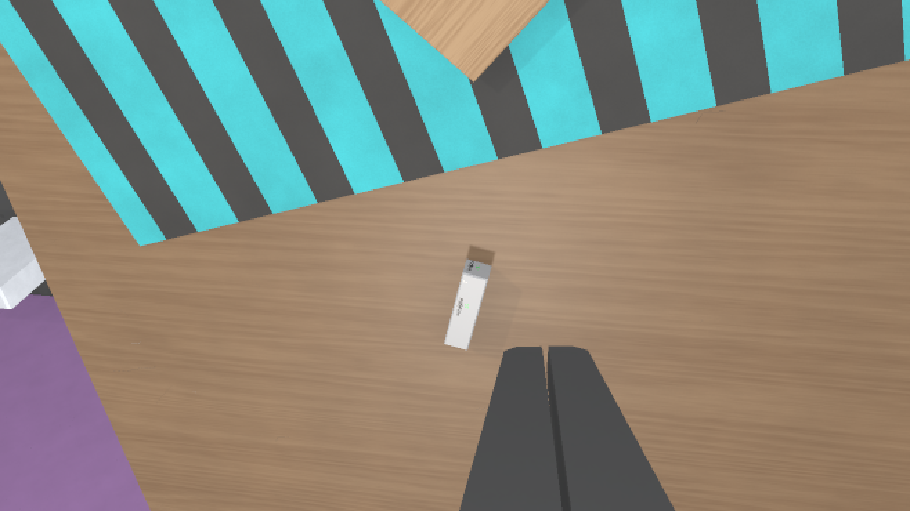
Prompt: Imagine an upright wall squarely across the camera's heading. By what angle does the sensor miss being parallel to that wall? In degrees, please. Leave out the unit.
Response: 53

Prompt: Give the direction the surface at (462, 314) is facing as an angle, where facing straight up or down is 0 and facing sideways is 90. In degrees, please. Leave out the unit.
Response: 0

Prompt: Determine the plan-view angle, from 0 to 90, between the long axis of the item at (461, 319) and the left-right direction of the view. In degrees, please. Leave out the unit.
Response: 79

